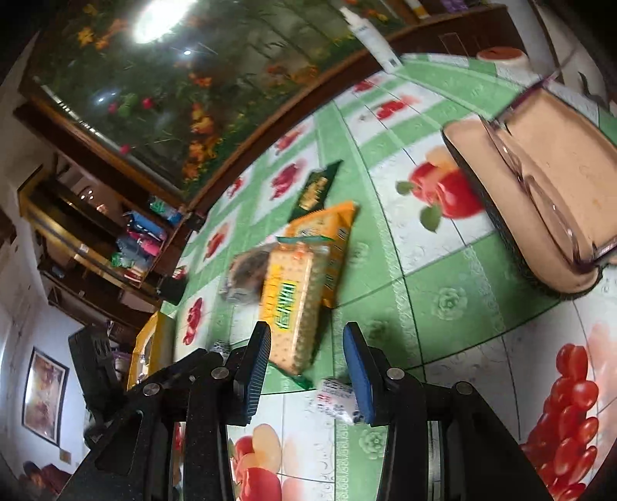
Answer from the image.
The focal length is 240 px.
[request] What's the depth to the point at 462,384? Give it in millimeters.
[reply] About 67 millimeters from the camera.
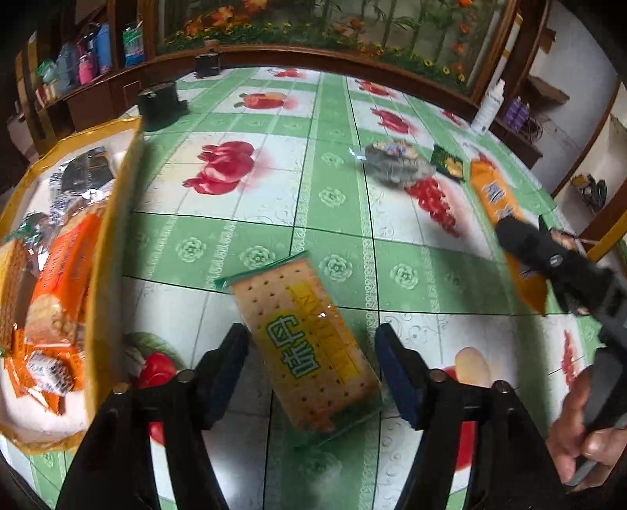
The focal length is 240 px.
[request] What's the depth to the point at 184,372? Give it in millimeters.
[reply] About 77 millimeters from the camera.
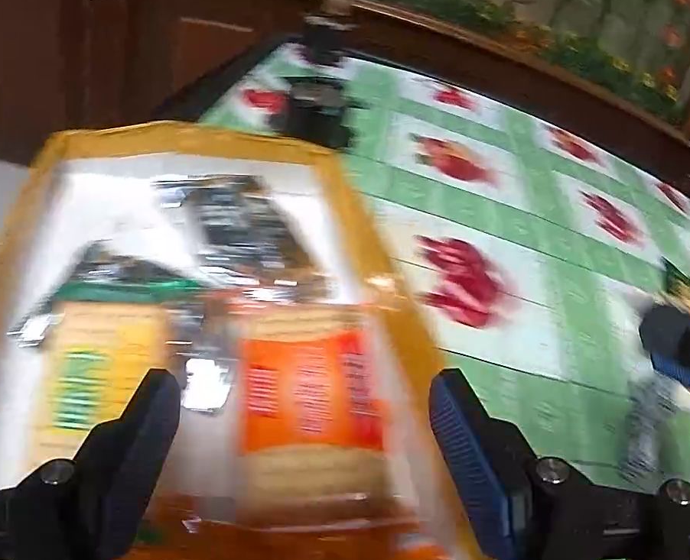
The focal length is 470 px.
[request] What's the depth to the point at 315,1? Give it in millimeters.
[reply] About 1128 millimeters from the camera.
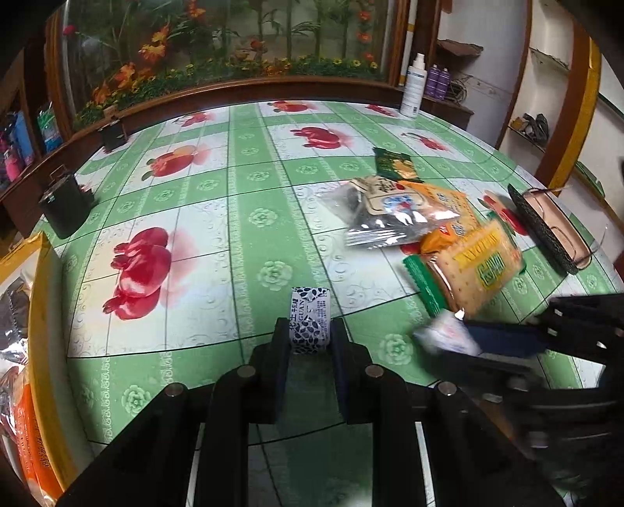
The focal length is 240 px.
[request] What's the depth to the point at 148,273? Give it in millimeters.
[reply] About 149 millimeters from the camera.
